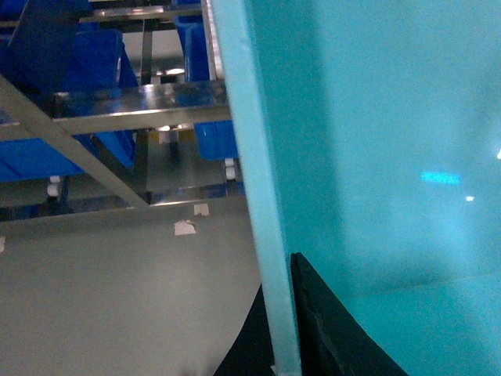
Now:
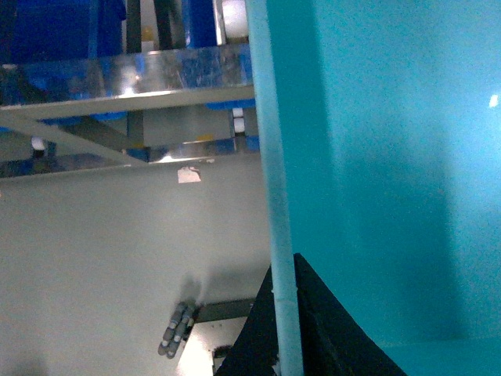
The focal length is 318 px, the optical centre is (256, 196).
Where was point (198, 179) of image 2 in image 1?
[193, 231]
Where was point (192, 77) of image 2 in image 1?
[188, 100]
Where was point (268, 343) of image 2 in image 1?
on the gripper
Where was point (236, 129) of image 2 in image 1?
[228, 176]
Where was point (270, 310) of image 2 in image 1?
on the gripper
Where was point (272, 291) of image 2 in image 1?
on the gripper
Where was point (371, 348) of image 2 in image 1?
on the gripper
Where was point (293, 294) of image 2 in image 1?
on the gripper
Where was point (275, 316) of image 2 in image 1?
on the gripper
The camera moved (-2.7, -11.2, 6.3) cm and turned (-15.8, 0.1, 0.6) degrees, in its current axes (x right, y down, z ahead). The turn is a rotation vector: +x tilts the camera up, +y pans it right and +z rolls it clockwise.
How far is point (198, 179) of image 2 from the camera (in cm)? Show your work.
In image 1: (193, 231)
Lens distortion: small
Corrected for the turn = (193, 231) rotated by (15.8, -0.1, -0.6) degrees = (192, 143)
Shift in y = 143 − 179 = -36 px
Pixels from centre = 143 − 196 = -53 px
Depth = (focal length × move down − pixels from centre × move ahead) / shift = (318 × (-11.2) − (-53) × 6.3) / (-36) = (-3561.6 − (-333.9)) / (-36) = -3227.7 / (-36) = 89.7 cm
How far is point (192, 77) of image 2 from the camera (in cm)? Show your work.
In image 1: (188, 100)
Lens distortion: small
Corrected for the turn = (188, 100) rotated by (15.8, -0.1, -0.6) degrees = (176, -7)
Shift in y = -7 − 77 = -84 px
Pixels from centre = -7 − 196 = -203 px
Depth = (focal length × move down − pixels from centre × move ahead) / shift = (318 × (-11.2) − (-203) × 6.3) / (-84) = (-3561.6 − (-1278.9)) / (-84) = -2282.7 / (-84) = 27.2 cm
